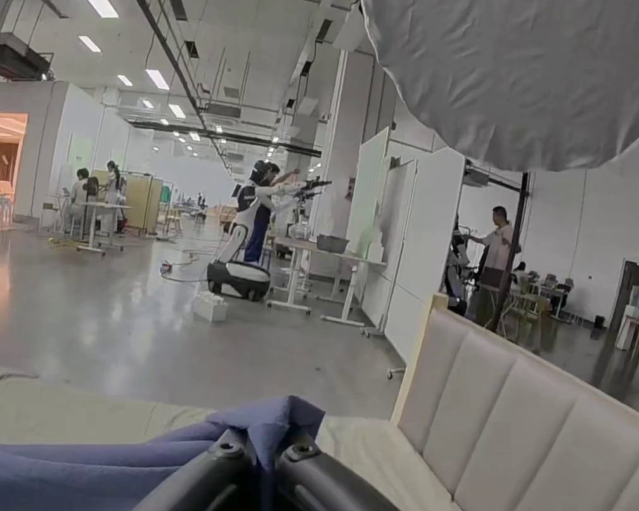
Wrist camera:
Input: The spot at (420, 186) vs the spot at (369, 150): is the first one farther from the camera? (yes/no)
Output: No.
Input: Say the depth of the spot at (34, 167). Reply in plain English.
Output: The z-distance from the camera to the spot at (34, 167) is 5.22 m.
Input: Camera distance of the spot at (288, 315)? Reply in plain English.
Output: Looking through the camera, the spot at (288, 315) is about 3.66 m away.
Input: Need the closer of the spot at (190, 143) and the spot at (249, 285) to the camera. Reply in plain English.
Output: Of the spot at (249, 285) and the spot at (190, 143), the one nearer the lens is the spot at (249, 285).
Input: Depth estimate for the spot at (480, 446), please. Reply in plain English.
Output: The distance from the camera to the spot at (480, 446) is 0.61 m.
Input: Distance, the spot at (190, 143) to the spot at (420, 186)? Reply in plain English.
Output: The segment joining the spot at (190, 143) and the spot at (420, 186) has a length of 5.26 m.
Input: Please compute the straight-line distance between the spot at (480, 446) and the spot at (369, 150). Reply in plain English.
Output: The Euclidean distance from the spot at (480, 446) to the spot at (369, 150) measures 4.06 m.
